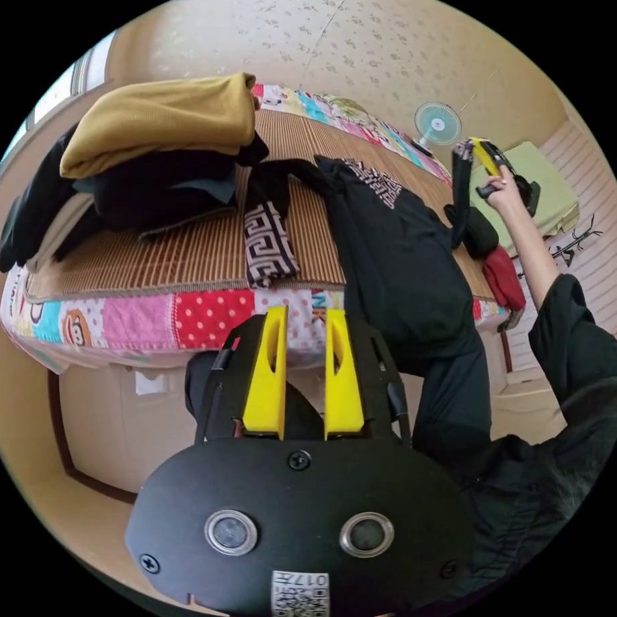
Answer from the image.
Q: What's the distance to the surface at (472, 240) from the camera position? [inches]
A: 23.3 inches
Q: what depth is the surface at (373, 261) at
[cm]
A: 39.5 centimeters
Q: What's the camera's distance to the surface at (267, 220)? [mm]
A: 323 millimeters
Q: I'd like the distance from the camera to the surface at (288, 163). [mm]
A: 384 millimeters
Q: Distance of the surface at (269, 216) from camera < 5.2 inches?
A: No
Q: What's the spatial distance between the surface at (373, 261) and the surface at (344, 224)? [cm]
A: 10.8 centimeters
